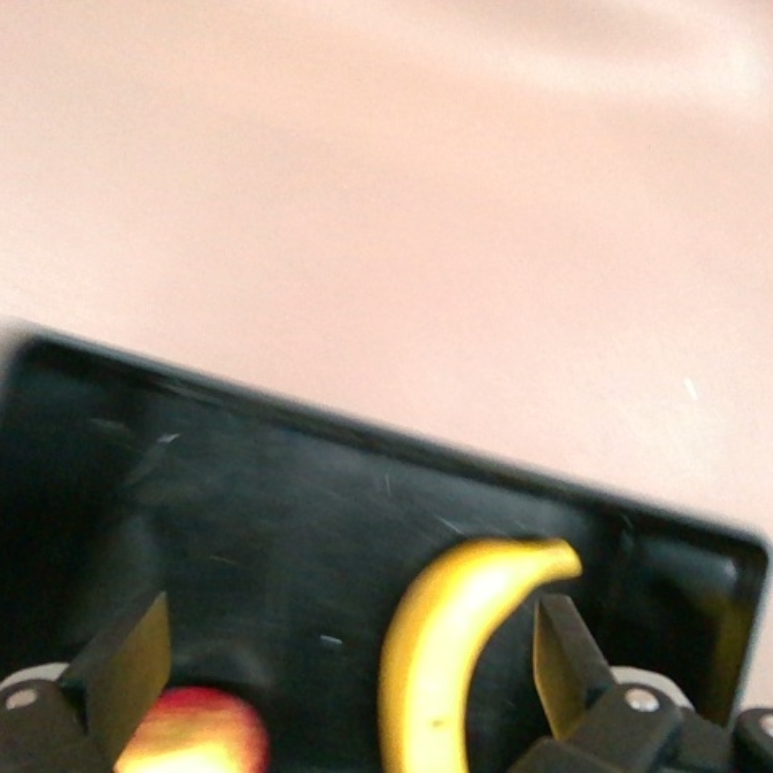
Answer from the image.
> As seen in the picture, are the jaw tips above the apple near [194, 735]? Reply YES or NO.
YES
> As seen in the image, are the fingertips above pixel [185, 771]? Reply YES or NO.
YES
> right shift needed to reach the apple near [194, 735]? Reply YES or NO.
NO
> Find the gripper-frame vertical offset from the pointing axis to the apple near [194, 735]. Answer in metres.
0.094 metres down
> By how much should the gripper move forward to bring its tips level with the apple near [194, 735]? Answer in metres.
roughly 0.096 metres
